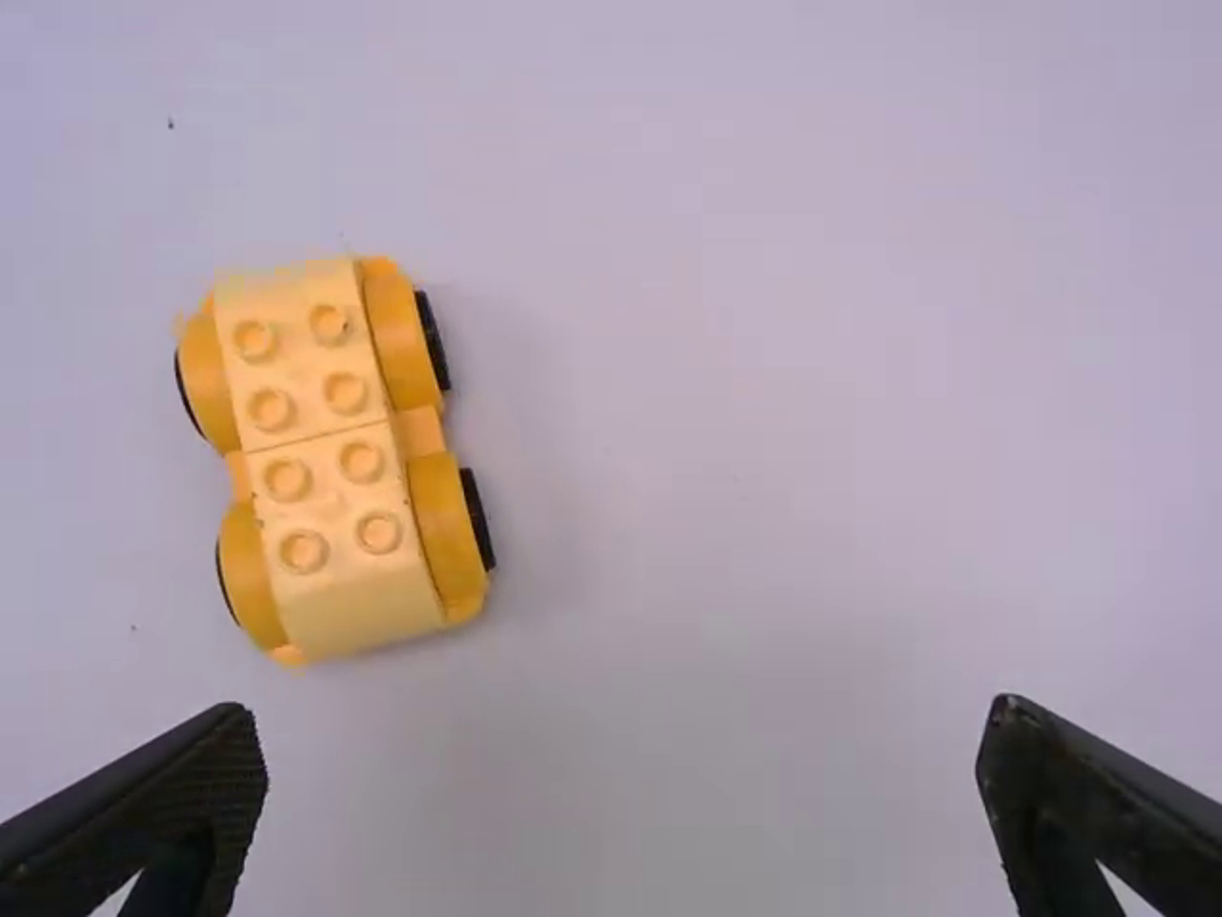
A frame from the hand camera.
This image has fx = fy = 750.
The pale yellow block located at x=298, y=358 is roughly 0.031 m across.
